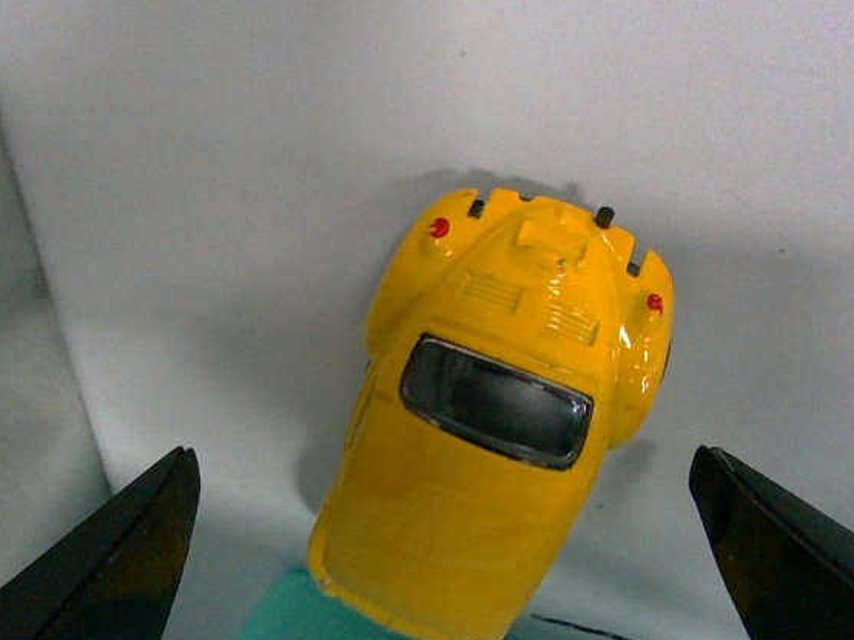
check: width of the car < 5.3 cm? yes
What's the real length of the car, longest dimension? 8 cm
